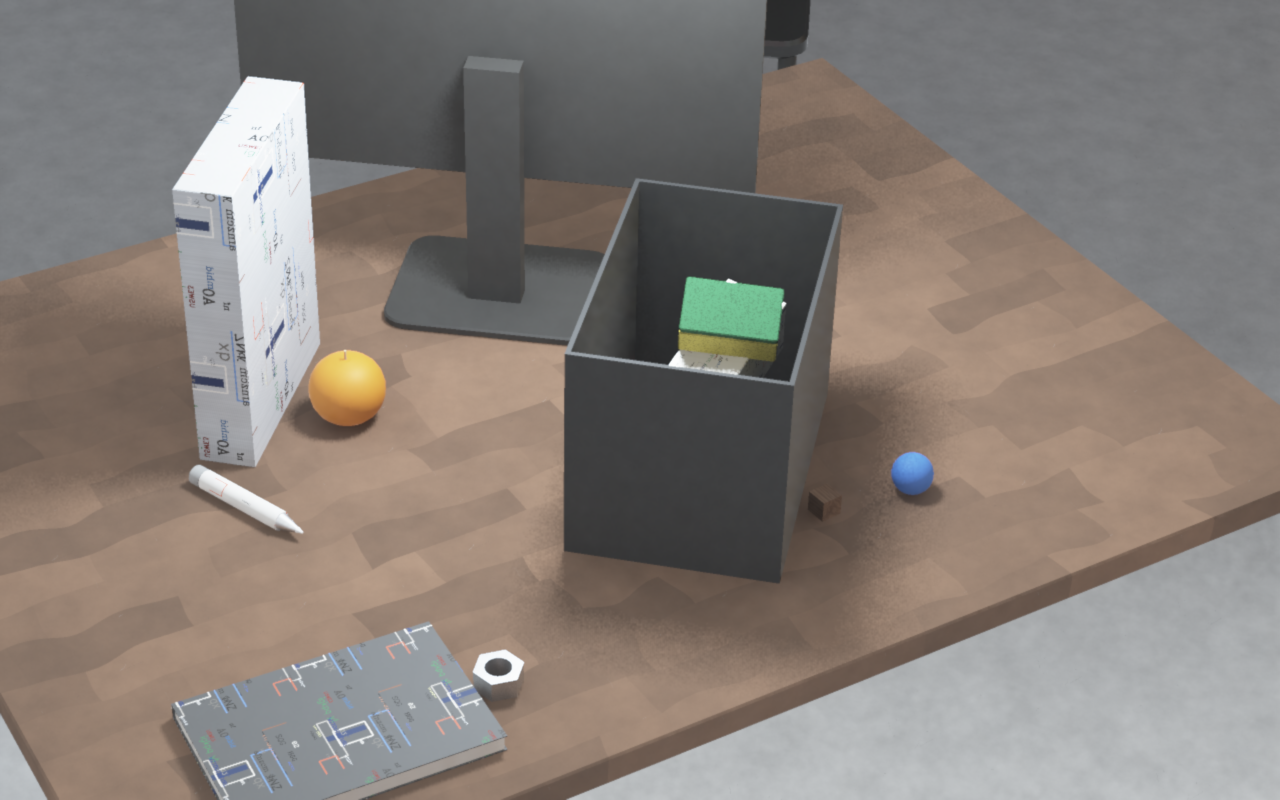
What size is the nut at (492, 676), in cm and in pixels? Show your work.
Real span ≈ 4.2 cm
Edges: (473, 676), (523, 676)
Span in pixels = 523 − 473 = 50 px
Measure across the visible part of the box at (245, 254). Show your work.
Real span ≈ 34.5 cm
Edges: (235, 95), (258, 460)
Span in pixels = √((258 − 235)² + (460 − 95)²) = 366 px
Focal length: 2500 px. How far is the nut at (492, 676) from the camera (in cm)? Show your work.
Distance = focal length × real span ÷ span in pixels = 2500 × 4.2 ÷ 50 = 210.0 cm
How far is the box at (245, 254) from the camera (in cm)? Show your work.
Distance = focal length × real span ÷ span in pixels = 2500 × 34.5 ÷ 366 = 235.7 cm
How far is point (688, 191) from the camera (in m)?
2.378
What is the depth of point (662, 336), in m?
2.483
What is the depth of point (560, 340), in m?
2.538
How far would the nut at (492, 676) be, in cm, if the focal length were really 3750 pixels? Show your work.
Distance = focal length × real span ÷ span in pixels = 3750 × 4.2 ÷ 50 = 315.0 cm
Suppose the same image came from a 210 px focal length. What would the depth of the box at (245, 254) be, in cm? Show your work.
Distance = focal length × real span ÷ span in pixels = 210 × 34.5 ÷ 366 = 19.8 cm
